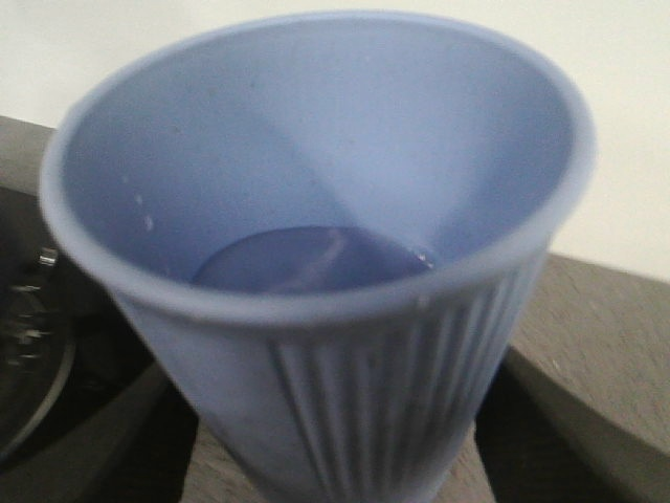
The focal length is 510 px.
farther item, the point at (104, 327) vs the point at (9, 283): The point at (104, 327)
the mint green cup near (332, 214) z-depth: No mint green cup in this image
